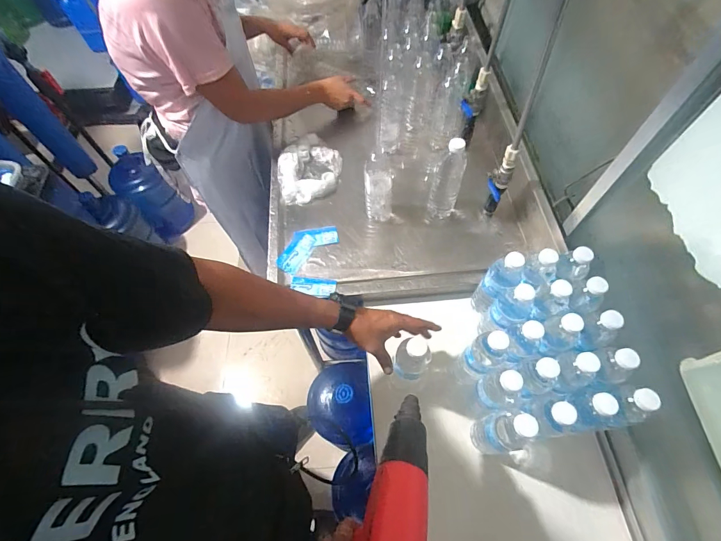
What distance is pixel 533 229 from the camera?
2.769ft

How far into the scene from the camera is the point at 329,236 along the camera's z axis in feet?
2.936

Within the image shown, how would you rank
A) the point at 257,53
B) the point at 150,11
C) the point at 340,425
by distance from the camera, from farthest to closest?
the point at 257,53 → the point at 340,425 → the point at 150,11

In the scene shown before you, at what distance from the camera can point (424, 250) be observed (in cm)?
86.9

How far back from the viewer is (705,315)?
59.4cm

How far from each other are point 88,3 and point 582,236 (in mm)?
2612

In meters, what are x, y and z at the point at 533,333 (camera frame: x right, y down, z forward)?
(0.285, 0.104, 0.598)

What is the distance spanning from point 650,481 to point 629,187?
0.518 meters

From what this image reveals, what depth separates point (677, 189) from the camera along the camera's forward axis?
521 millimetres

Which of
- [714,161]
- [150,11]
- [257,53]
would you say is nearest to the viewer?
[714,161]

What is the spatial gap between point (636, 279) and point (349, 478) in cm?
97.7

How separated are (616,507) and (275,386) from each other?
1282 mm

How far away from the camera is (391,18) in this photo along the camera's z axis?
101.3 centimetres

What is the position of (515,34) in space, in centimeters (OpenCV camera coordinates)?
(44.0, -67.0, 103.7)

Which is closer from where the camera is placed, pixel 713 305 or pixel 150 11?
pixel 713 305

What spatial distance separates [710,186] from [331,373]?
3.553 ft

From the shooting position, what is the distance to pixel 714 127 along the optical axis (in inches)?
18.43

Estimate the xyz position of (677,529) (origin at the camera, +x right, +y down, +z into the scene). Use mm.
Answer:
(548, 447, 629)

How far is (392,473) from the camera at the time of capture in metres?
0.452

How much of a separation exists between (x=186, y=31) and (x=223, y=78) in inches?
4.86

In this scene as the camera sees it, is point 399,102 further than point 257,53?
No

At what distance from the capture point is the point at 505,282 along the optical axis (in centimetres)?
70.0

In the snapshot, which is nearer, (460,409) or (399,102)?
(460,409)
